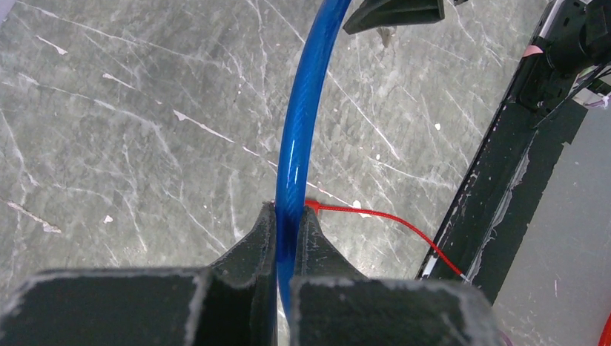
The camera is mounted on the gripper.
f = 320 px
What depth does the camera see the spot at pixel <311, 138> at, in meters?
~0.130 meters.
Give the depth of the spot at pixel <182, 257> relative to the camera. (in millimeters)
~454 millimeters.
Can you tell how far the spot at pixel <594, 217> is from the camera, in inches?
~19.6 inches.
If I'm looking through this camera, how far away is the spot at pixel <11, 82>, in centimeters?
~45.3 centimeters.
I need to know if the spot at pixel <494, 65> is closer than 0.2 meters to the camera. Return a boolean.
False
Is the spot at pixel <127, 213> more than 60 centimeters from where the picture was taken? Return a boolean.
False
